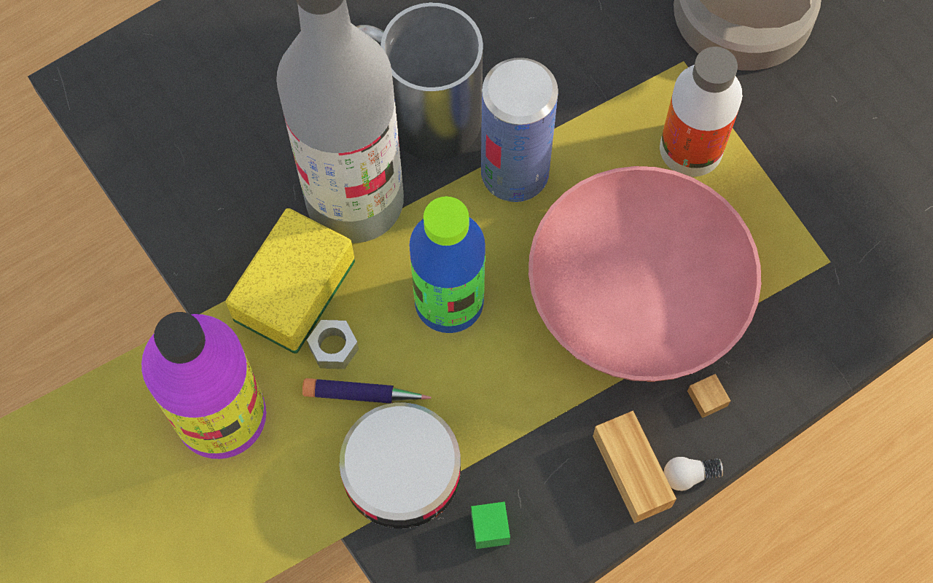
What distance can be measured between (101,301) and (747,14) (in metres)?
1.016

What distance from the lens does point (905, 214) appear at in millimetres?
1140

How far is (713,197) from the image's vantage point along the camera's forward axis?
43.30 inches

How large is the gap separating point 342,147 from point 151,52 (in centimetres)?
28.9

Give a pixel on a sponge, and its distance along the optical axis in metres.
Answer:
[291, 280], 1.077 metres

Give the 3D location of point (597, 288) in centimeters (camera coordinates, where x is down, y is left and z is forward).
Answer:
(-0.2, -9.9, 111.2)

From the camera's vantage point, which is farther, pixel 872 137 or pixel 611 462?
pixel 872 137

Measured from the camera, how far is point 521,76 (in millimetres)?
1032

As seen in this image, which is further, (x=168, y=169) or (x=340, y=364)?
(x=168, y=169)

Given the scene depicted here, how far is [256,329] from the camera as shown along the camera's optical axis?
1.090 meters

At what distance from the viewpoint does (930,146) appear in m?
1.162

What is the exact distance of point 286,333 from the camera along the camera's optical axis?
1.063 m

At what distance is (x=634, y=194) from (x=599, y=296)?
83 millimetres

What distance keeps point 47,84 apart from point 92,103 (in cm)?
4.2

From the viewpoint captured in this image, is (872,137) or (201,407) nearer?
(201,407)

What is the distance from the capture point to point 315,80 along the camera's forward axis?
934 millimetres

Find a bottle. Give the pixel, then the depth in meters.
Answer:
(447,267), 0.998 meters

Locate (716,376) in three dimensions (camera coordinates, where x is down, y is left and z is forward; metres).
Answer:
(0.062, -0.182, 1.078)

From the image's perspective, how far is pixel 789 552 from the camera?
1736mm
